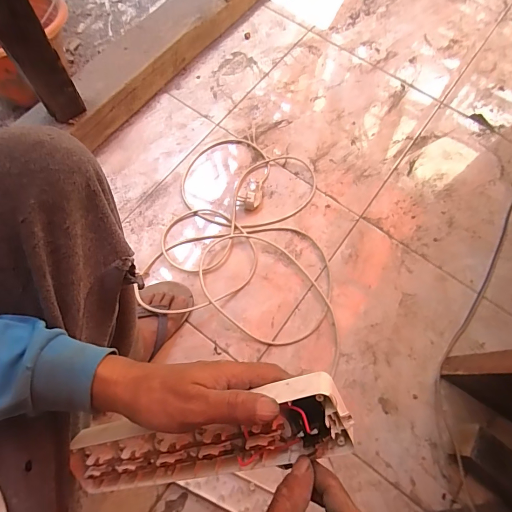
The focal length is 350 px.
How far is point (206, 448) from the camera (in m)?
0.283
